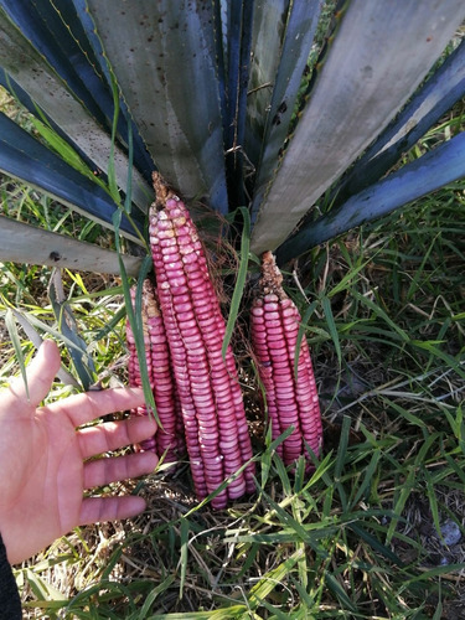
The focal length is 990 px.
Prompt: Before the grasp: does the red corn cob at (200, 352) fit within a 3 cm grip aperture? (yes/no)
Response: No.

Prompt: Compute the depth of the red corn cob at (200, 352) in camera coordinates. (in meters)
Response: Roughly 0.77 m.

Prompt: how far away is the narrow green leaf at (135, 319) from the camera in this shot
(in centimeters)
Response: Roughly 72 cm.

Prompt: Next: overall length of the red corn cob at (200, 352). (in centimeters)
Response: Roughly 26 cm.

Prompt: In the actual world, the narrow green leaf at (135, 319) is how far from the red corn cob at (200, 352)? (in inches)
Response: Roughly 3 in.

